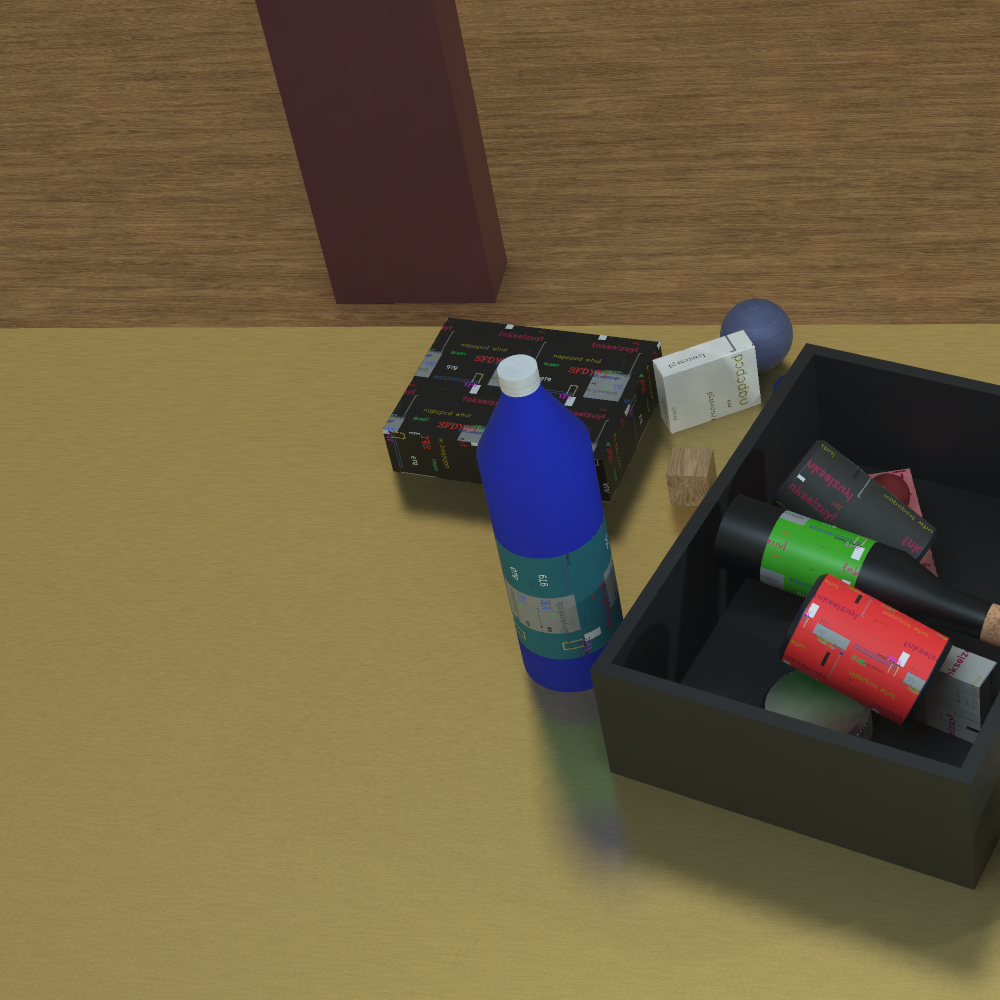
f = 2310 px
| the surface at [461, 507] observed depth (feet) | 6.8 |
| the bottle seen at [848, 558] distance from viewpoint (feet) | 5.8 |
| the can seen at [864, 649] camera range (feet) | 5.5 |
